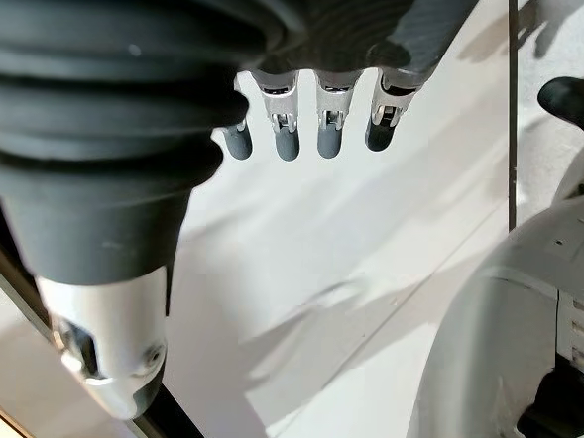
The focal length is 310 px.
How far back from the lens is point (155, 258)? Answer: approx. 66 millimetres
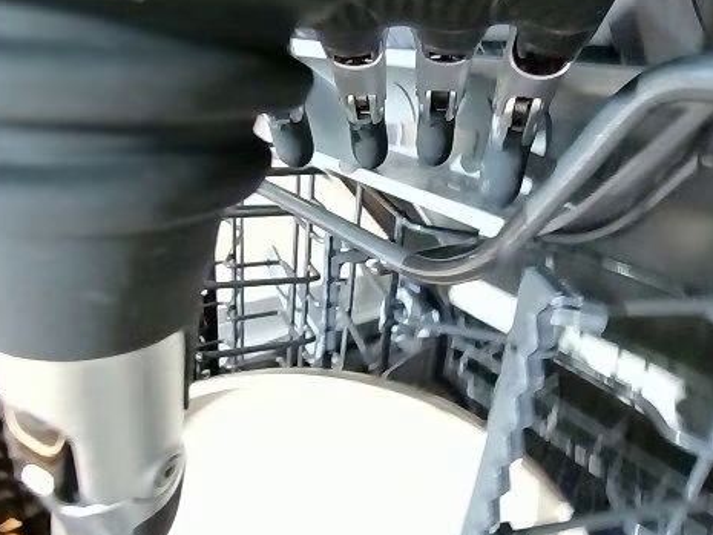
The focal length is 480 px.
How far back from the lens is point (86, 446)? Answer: approx. 78 millimetres
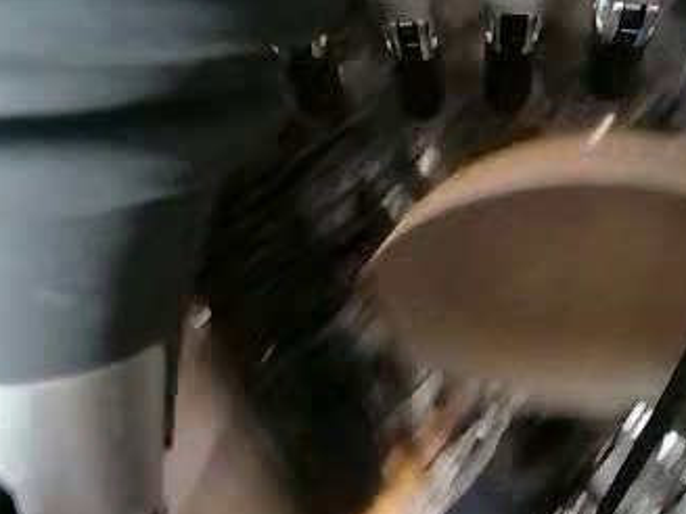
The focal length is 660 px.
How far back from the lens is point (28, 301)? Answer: approx. 66 millimetres
